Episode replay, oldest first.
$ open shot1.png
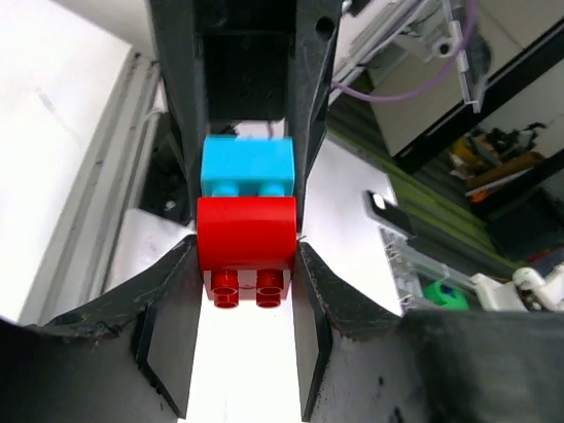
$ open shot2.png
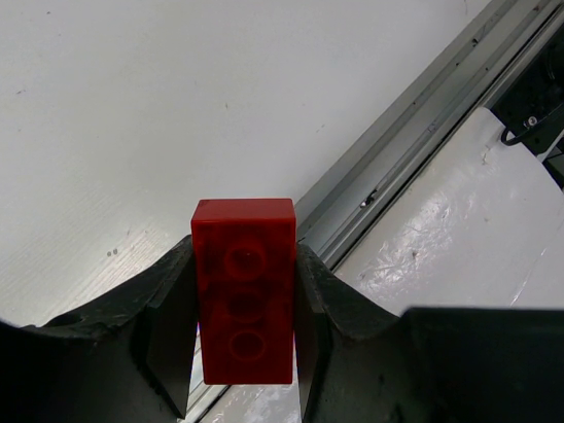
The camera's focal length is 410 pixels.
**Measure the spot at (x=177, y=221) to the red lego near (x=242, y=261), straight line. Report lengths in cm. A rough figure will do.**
23 centimetres.

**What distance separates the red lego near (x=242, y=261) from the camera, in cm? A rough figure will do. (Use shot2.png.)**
13 centimetres.

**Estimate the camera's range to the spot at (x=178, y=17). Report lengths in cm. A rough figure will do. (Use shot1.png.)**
15 centimetres.

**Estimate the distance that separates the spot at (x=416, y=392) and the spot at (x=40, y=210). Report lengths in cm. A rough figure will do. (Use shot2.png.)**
36 centimetres.

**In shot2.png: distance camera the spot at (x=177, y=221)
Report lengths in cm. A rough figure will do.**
35 centimetres.

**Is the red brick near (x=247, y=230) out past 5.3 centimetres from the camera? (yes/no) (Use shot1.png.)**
Yes.

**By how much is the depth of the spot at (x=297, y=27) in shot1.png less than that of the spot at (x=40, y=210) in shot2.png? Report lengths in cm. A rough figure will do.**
17 centimetres.

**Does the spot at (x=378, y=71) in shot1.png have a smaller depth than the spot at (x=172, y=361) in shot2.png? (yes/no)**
No.

